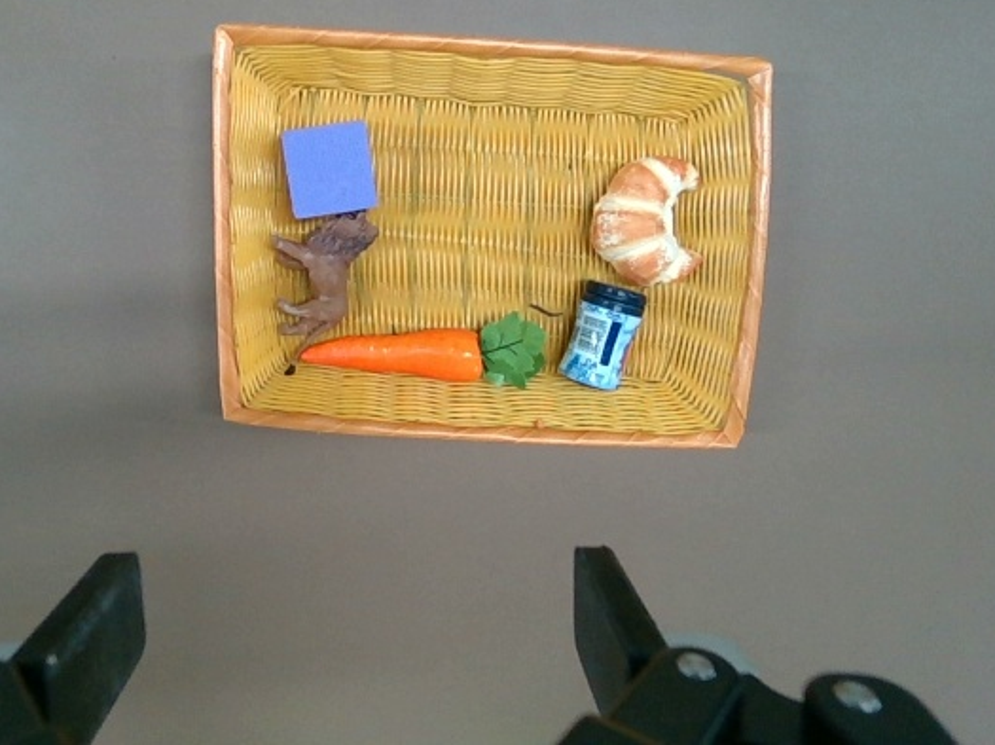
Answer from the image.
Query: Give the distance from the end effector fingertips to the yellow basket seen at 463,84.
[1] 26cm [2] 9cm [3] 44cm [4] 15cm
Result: [3] 44cm
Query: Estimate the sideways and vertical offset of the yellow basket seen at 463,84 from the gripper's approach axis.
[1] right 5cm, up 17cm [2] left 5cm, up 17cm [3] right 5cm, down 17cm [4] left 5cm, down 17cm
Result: [1] right 5cm, up 17cm
